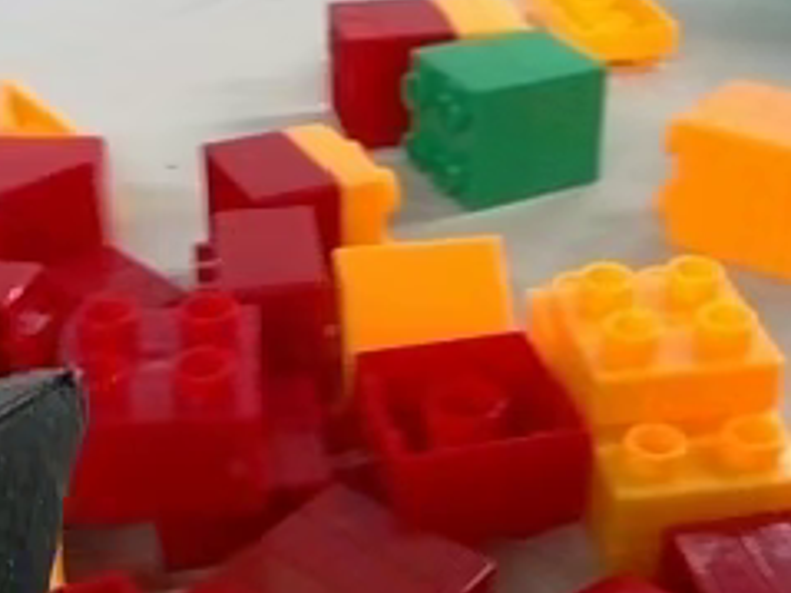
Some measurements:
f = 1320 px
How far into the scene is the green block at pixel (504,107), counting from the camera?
320 mm.
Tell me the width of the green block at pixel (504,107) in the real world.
50 mm.
